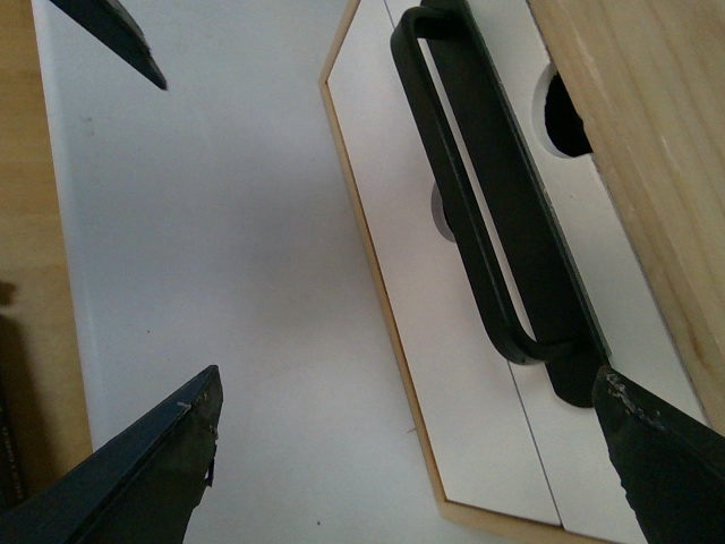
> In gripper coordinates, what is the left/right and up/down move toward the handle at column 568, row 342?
right 6.8 centimeters, down 3.5 centimeters
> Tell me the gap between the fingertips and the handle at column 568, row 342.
9.5 centimeters
